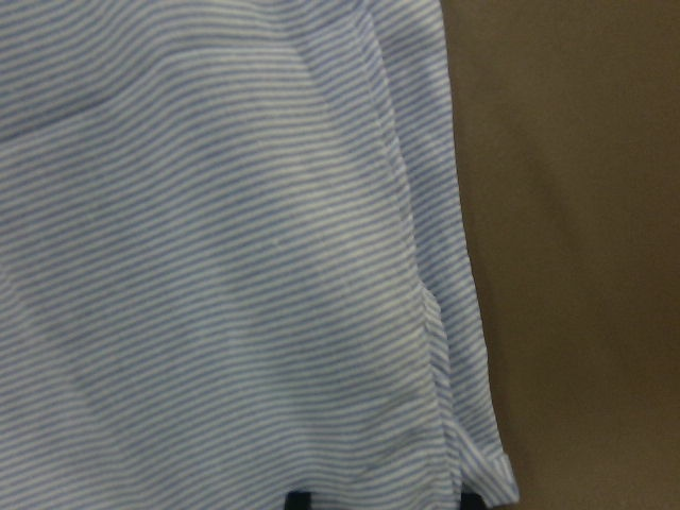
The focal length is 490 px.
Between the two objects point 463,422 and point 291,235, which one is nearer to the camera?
point 291,235

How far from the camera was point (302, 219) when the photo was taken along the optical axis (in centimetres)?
12.6

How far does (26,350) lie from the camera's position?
13.0cm

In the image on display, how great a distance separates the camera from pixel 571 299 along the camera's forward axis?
15.0cm

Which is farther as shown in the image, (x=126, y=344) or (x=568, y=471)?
(x=568, y=471)

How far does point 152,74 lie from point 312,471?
0.113 meters

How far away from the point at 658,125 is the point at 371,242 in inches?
3.80

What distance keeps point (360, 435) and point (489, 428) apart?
1.64 inches

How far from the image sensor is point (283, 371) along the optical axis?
13.1 centimetres

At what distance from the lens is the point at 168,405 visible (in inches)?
5.09

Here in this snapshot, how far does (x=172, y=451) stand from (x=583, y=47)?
0.166 m

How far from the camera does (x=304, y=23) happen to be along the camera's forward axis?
0.137m

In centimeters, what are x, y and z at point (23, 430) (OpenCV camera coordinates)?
(-8.6, 4.8, 13.3)

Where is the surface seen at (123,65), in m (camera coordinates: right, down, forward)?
(-0.055, -0.048, 0.125)

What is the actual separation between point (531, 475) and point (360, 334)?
0.247ft

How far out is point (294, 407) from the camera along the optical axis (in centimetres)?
13.3

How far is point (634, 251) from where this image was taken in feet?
0.489

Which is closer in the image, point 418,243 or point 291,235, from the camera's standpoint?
point 291,235

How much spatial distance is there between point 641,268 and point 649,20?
0.247 feet

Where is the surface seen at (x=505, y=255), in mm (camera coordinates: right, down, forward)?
(50, 1, 149)

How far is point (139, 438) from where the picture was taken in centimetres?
13.1
